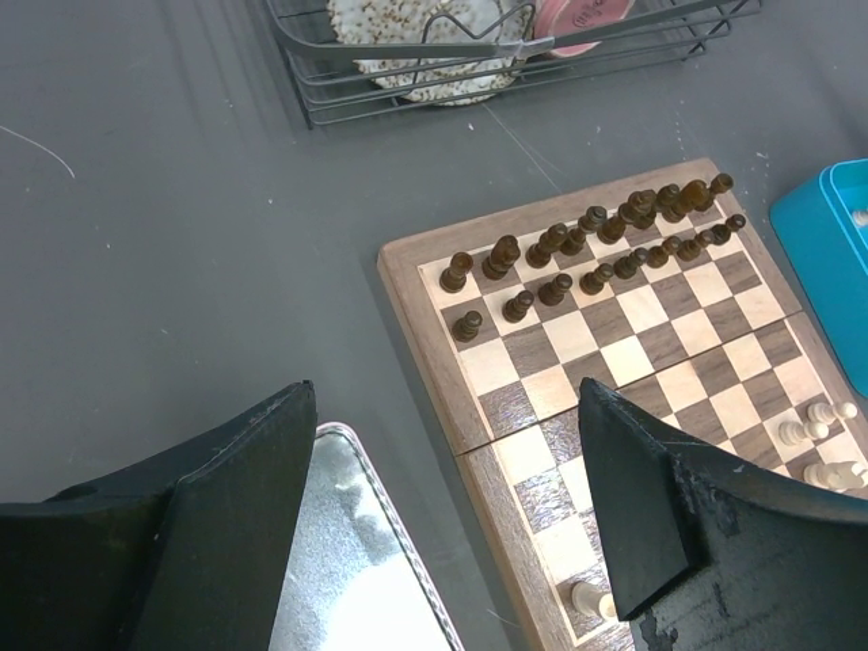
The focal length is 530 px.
Operator: how far sideways is the pale pawn at [791, 433] from the tool tip
A. right 23.6 cm
B. left 23.6 cm
Robot: A. right 23.6 cm
Operator: What left-right shift would put the TCP in line with the blue tray at [823, 243]?
A. left 29.8 cm
B. right 29.8 cm
Robot: B. right 29.8 cm
Operator: Moving forward 4 cm along where it's aimed, does the hand stay short of the pale pawn at [791, 433]?
A. No
B. Yes
Robot: B. Yes
Operator: distance camera the blue tray at [823, 243]
A. 63.1 cm
B. 27.0 cm
C. 41.3 cm
D. 17.6 cm
Robot: C. 41.3 cm
